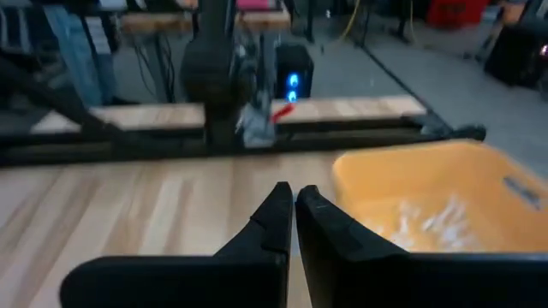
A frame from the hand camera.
For this image, determine the depth of the spot at pixel (x=532, y=155).
a: 1.77 m
b: 1.03 m
=> a
Estimate the camera's range to the spot at pixel (x=23, y=257).
a: 0.30 m
b: 0.58 m
c: 0.15 m
=> a
I'd like to know the distance between the spot at pixel (x=34, y=223) and the spot at pixel (x=88, y=47).
a: 1.10 m
b: 0.66 m
c: 0.39 m
d: 1.83 m
=> d
What's the as-the-crow-flies distance from the spot at pixel (x=532, y=155) to the spot at pixel (x=153, y=77)?
a: 2.37 m
b: 0.84 m
c: 1.41 m
d: 4.00 m
=> a
What's the camera's distance to the spot at pixel (x=153, y=77)?
a: 1.49 m
b: 1.05 m
c: 2.12 m
=> a
Please tell me whether the spot at pixel (x=282, y=23) or the spot at pixel (x=34, y=223) is farther from the camera.
a: the spot at pixel (x=282, y=23)
b: the spot at pixel (x=34, y=223)
=> a
camera to the spot at pixel (x=134, y=44) distance pls
a: 0.85 m
b: 1.42 m
=> b
